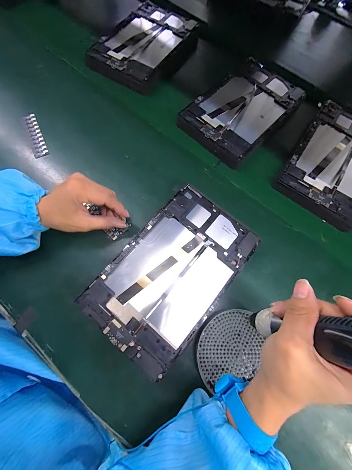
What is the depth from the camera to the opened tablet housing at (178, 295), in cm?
28.8
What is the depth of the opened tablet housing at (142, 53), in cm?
43.1
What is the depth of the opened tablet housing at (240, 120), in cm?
38.7
